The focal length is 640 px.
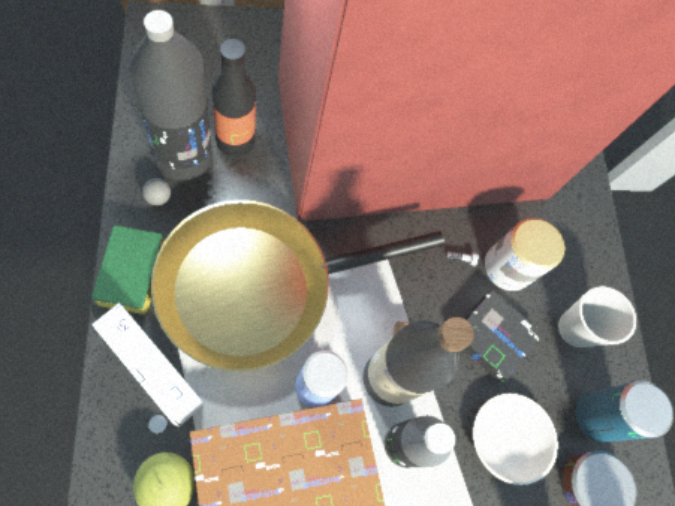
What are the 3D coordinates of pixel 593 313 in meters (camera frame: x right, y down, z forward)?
(0.367, 0.085, 0.945)

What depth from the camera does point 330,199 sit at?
2.915 feet

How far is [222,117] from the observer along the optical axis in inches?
34.09

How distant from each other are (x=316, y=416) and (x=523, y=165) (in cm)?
43.3

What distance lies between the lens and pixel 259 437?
2.557ft

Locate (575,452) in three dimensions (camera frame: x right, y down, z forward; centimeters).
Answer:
(31.9, 26.8, 89.7)

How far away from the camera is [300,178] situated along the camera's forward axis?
34.43 inches

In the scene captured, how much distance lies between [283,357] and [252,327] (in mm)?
75

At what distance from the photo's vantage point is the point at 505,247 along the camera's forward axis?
888 mm

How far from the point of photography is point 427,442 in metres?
0.710

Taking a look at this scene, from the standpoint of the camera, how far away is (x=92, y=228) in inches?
70.02

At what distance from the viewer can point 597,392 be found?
877 mm

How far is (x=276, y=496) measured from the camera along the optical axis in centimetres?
76.1

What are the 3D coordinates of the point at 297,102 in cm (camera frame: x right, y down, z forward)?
(-5.4, -20.0, 82.9)
